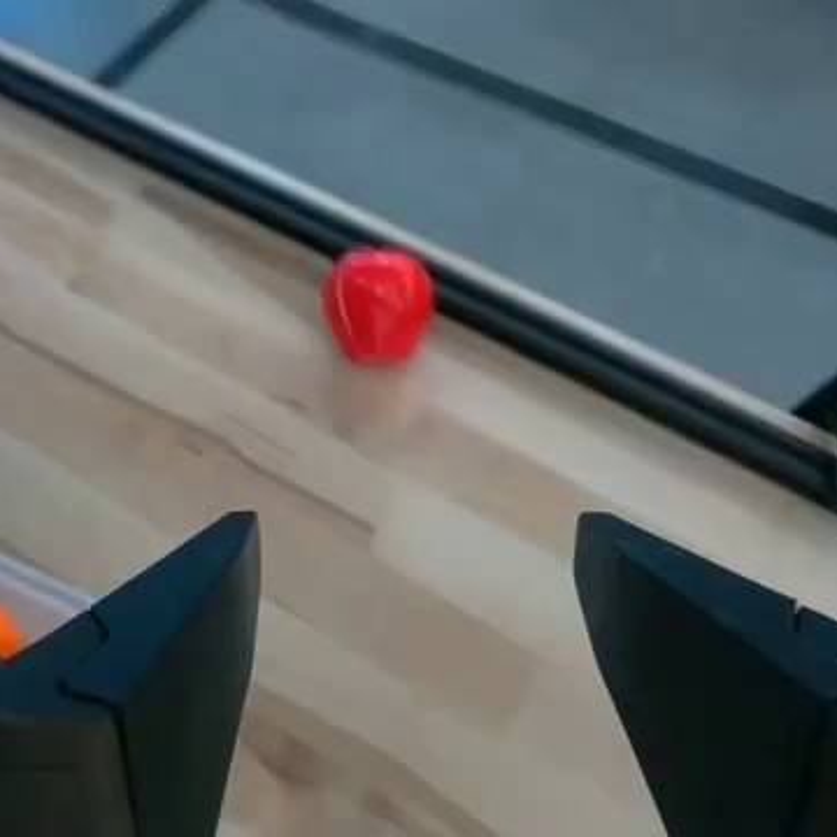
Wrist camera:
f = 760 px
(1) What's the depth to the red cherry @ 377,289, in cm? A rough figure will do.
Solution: 39 centimeters
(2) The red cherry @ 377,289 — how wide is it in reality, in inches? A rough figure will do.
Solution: 2 inches
